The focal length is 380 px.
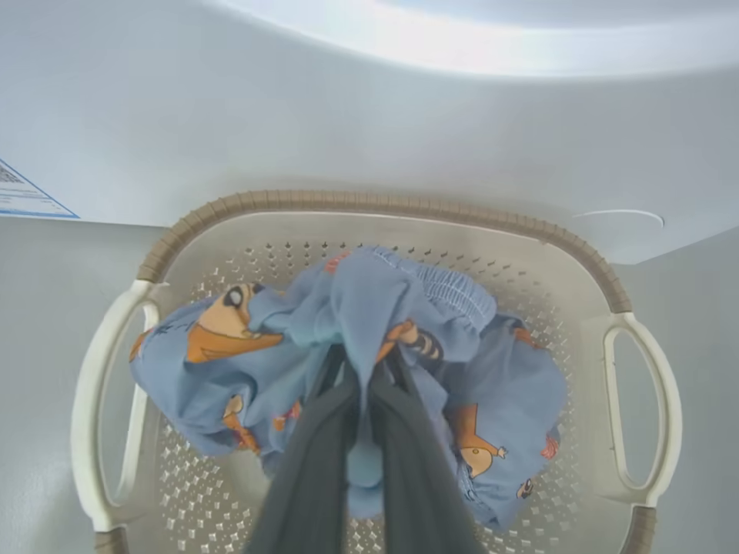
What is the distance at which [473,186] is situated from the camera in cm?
23.0

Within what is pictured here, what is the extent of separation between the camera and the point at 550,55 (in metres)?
0.14

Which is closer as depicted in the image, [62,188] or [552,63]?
[552,63]

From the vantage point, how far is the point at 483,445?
0.22 meters

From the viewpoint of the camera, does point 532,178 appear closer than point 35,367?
Yes

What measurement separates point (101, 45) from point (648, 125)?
0.23 m

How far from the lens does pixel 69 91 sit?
0.500 ft

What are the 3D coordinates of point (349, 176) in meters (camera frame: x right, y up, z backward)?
(-0.011, 0.058, -0.219)

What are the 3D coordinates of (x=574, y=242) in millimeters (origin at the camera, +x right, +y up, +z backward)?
(128, 21, -234)

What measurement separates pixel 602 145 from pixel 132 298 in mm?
241

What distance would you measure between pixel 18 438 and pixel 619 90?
423 mm

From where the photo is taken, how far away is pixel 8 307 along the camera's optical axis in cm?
28.8

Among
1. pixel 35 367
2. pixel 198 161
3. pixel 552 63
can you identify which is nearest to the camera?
pixel 552 63

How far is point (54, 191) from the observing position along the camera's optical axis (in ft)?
0.79

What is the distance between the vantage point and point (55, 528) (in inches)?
10.19

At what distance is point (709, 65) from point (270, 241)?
0.751 feet

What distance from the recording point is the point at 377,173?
0.707 feet
